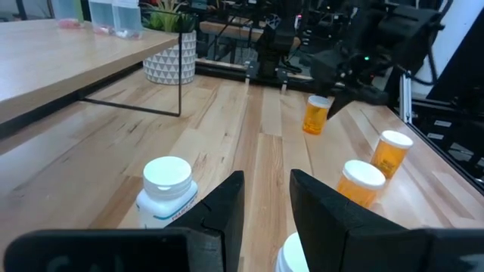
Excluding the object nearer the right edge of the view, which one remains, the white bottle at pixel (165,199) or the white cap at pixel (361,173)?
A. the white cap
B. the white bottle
B. the white bottle
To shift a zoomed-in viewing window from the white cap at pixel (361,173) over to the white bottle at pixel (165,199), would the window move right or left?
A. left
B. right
A. left
